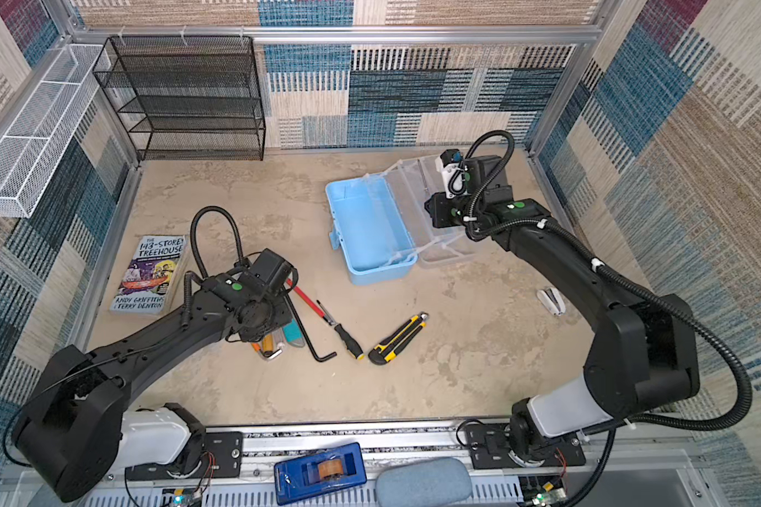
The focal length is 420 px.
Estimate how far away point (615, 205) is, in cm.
94.7
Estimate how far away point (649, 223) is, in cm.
84.7
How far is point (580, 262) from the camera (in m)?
0.523
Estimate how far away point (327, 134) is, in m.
1.237
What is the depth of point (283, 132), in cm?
122.3
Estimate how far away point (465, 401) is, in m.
0.809
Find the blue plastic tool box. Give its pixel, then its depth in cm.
(371, 235), 105.0 cm
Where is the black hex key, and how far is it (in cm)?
(319, 357), 85.7 cm
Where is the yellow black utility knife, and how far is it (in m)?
(386, 349), 0.856 m
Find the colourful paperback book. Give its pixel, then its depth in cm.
(150, 276), 94.9 cm
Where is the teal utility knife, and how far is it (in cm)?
(293, 334), 88.6 cm
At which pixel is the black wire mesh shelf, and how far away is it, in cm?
(208, 107), 116.2 cm
